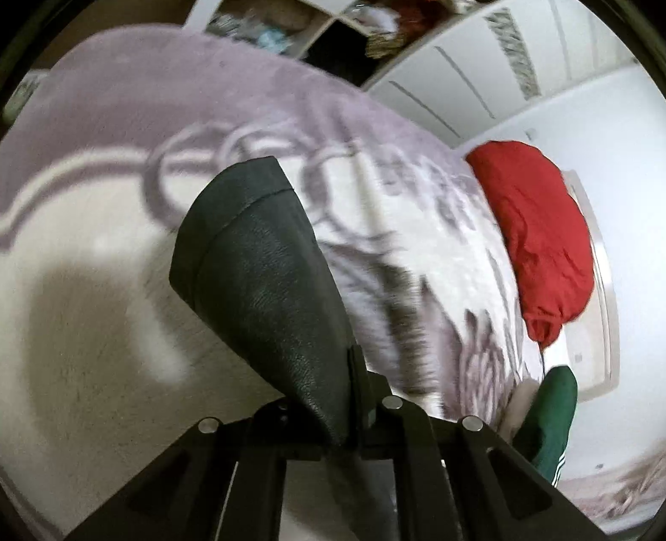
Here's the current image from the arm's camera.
In terms of distance to the camera, which is greater: the point at x=170, y=431 or the point at x=551, y=320?
the point at x=551, y=320
i need the depth for the point at x=513, y=263
793 mm
Find the distance between the point at x=521, y=205 and the point at x=541, y=299.
379 mm
depth of the point at x=521, y=205
821 mm
Answer this for the image: the point at x=541, y=299 closer to the camera than the point at x=136, y=378? (Y/N)
N
